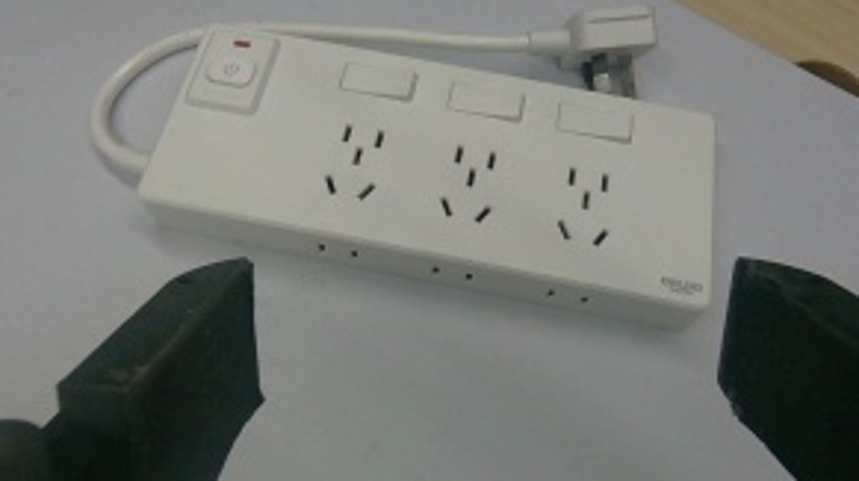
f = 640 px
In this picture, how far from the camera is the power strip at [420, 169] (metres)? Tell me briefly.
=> The power strip at [420, 169] sits 0.243 m from the camera.
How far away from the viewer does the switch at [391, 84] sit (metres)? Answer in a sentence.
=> Measured from the camera, the switch at [391, 84] is 0.257 m away.
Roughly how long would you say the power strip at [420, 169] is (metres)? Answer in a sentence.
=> In the real world, the longest dimension of the power strip at [420, 169] is about 0.209 m.
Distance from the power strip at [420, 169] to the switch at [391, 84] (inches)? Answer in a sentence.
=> The real-world distance between the switch at [391, 84] and the power strip at [420, 169] is approximately 1.6 in.
